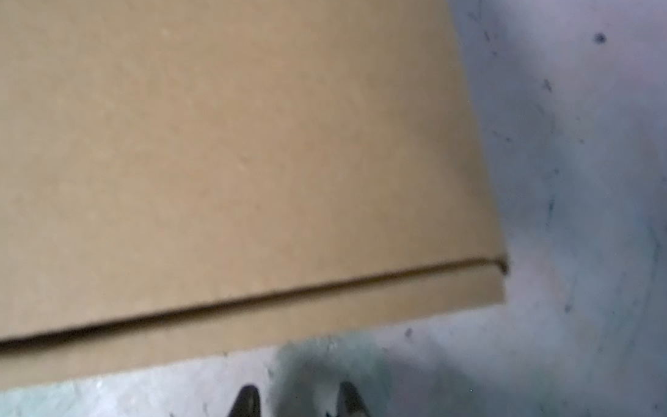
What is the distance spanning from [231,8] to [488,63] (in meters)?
0.081

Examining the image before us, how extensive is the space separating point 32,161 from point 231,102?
35mm

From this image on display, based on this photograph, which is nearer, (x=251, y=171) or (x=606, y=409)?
(x=251, y=171)

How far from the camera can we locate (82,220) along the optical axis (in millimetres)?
64

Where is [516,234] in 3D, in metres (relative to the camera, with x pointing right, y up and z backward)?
(0.048, -0.006, -0.117)

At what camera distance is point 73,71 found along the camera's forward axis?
66 mm

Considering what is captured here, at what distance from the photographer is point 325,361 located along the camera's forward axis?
11.1 cm

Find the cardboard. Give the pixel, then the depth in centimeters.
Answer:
(76, 73), 6.6 centimeters

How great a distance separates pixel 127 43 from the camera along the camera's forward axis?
0.068m

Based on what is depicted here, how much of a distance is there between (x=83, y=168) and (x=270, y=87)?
0.034 m

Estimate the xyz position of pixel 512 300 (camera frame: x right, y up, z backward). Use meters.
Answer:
(0.045, -0.021, -0.115)

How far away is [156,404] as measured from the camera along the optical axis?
0.107 m

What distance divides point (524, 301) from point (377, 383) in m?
0.043

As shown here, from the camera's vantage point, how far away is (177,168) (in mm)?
66

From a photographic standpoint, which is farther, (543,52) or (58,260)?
(543,52)

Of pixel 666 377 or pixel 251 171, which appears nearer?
pixel 251 171

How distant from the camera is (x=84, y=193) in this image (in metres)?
0.064

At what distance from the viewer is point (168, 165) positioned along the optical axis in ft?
0.216
